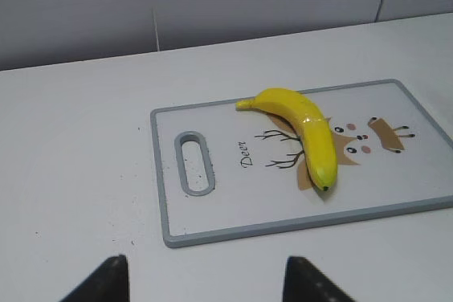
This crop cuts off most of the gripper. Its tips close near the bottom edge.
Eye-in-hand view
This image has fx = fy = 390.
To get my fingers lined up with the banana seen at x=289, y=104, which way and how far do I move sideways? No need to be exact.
Best guess: 112 mm right.
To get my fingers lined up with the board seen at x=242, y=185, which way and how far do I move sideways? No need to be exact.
Best guess: 47 mm right.
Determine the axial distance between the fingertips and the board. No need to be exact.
329 mm ahead.
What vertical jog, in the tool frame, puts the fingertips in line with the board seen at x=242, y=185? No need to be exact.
Go 93 mm down.
